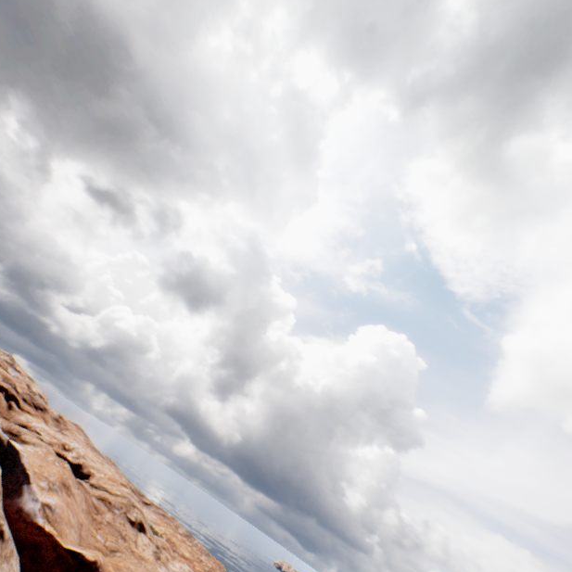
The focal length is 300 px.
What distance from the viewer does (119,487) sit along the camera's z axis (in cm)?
3486

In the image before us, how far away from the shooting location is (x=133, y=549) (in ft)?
91.9

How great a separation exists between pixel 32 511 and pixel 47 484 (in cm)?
315

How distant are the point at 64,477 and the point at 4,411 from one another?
2160 cm

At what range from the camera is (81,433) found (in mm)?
49763

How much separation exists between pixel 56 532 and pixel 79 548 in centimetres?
254

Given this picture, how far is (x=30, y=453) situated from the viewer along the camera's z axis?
23.4 meters

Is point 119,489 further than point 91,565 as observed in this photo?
Yes

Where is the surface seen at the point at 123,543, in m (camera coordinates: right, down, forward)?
(-15.26, 24.25, 27.57)

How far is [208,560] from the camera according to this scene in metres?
47.6

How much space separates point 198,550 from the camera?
48752mm

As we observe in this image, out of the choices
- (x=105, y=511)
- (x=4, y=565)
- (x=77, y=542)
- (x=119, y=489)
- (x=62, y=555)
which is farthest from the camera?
(x=119, y=489)

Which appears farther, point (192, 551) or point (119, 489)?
point (192, 551)

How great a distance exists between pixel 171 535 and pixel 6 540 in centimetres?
4152

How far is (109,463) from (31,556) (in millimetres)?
38721

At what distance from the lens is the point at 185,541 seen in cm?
4830

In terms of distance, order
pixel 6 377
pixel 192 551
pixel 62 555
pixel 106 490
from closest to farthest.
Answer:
1. pixel 62 555
2. pixel 106 490
3. pixel 6 377
4. pixel 192 551

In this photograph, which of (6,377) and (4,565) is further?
(6,377)

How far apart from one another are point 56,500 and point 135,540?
1192cm

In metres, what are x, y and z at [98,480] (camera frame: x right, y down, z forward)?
(-21.52, 22.41, 33.68)

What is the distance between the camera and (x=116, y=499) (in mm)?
31272

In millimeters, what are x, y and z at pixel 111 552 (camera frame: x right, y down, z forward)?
(-15087, 23120, 25354)

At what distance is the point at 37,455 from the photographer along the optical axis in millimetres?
23949
